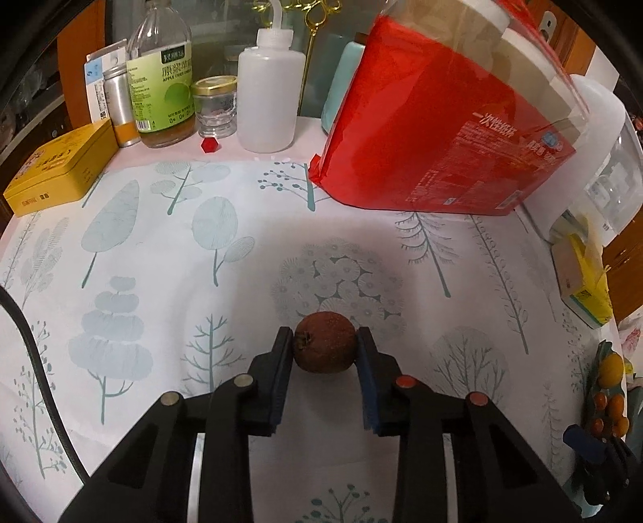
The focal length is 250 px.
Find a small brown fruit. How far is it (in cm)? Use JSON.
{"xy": [324, 336], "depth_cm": 10.8}
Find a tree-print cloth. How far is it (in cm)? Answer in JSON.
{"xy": [150, 285], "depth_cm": 13.6}
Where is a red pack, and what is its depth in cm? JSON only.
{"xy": [461, 111], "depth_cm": 10.8}
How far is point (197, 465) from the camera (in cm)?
8.6
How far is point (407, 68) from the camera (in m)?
0.090
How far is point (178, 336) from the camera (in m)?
0.124
